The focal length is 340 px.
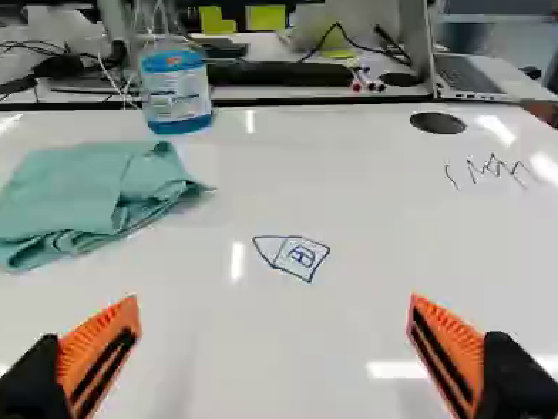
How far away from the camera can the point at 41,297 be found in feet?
0.89

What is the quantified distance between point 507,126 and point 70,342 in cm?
69.7

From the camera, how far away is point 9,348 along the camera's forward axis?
0.23 metres

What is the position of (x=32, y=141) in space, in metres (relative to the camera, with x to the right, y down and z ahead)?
(-0.388, -0.106, 0.528)

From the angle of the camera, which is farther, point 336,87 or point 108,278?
point 336,87

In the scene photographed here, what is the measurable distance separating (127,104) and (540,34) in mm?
2533

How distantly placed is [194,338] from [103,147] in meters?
0.34

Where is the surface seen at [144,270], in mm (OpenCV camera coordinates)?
(-122, 55, 302)

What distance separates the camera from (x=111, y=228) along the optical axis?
333mm

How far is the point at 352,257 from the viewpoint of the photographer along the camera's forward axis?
0.33m

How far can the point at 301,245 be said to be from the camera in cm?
34.4

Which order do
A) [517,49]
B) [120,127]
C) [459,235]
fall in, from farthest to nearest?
[517,49] → [120,127] → [459,235]

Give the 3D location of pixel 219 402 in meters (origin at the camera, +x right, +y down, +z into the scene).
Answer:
(-0.037, 0.122, 0.206)

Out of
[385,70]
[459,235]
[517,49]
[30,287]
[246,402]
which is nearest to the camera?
[246,402]

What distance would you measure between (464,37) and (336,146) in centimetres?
215.9

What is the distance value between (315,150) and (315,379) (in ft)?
1.20

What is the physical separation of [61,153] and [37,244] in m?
0.18

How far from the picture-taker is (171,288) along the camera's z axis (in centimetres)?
28.2

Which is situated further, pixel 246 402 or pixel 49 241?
pixel 49 241

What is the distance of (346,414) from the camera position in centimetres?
20.2

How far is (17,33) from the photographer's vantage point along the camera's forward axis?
710mm

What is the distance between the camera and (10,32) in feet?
2.30

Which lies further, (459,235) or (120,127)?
(120,127)
